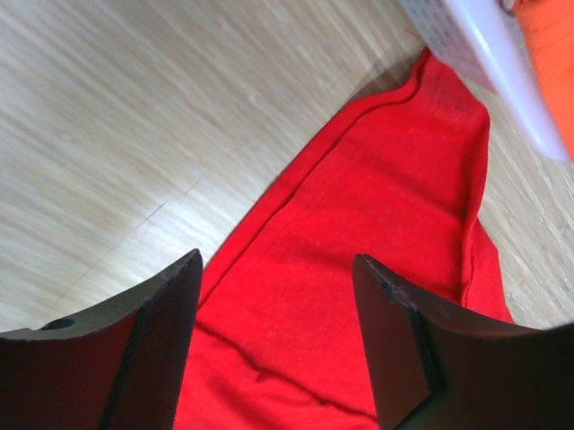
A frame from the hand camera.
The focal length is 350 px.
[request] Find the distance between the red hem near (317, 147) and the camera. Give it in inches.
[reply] I'd say 9.2 inches.
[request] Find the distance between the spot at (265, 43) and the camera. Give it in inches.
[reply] I'd say 7.9 inches.
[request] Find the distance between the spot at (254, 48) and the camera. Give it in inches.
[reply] I'd say 7.8 inches.
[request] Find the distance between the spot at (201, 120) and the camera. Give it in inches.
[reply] I'd say 8.1 inches.
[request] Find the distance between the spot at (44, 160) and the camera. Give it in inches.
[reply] I'd say 7.5 inches.
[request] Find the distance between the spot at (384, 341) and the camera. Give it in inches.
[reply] I'd say 4.2 inches.
